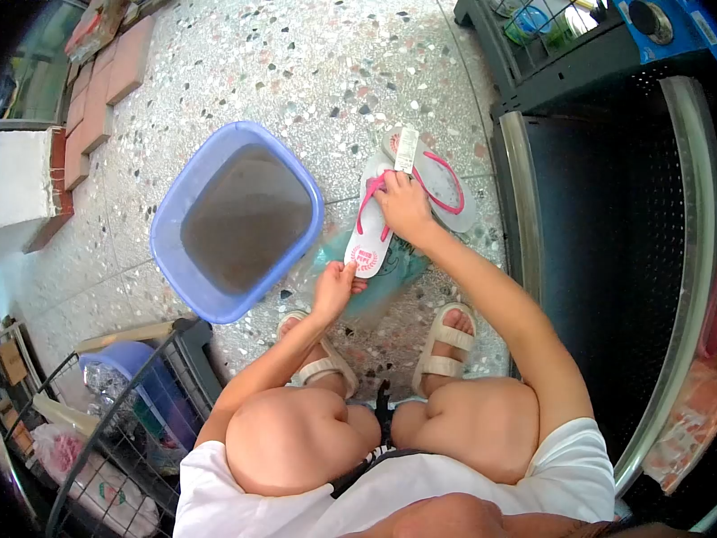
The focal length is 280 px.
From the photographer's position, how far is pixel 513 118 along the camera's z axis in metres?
0.359

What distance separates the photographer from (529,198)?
1.293ft

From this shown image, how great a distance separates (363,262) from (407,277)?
0.101 meters

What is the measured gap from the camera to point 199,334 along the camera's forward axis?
22.80 inches

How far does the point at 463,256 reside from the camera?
0.365m

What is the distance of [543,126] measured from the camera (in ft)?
1.222

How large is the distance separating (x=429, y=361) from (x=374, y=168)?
419 mm

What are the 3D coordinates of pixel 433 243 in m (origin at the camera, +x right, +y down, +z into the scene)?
(0.111, -0.038, 0.396)

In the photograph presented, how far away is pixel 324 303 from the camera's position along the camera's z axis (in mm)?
429

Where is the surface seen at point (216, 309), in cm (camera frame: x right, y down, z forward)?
(-29.8, 8.3, 51.9)

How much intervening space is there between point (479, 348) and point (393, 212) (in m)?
0.424

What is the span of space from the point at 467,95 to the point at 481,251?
358 mm

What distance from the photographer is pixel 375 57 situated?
1.563 ft

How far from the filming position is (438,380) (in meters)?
0.521

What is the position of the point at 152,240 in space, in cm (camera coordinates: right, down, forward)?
(-42.9, -6.1, 45.3)

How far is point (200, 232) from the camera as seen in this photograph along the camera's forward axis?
1.871ft

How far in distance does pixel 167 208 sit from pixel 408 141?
19.92 inches

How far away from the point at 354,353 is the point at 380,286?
19.1 centimetres
